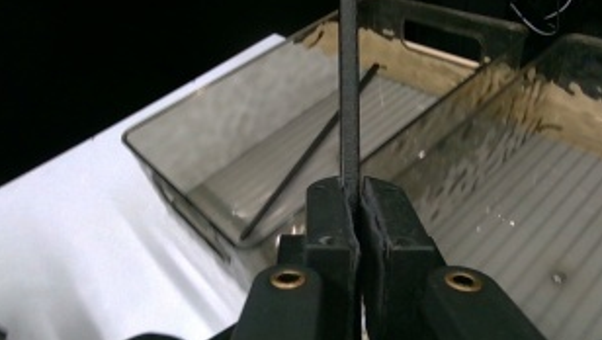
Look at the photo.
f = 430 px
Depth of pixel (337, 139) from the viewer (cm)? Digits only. 36.5
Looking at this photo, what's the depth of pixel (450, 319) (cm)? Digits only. 6.0
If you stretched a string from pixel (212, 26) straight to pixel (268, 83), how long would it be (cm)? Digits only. 94.6
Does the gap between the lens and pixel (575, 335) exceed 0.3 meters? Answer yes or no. No
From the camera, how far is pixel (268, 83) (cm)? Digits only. 36.3
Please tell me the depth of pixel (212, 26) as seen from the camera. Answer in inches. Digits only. 48.0
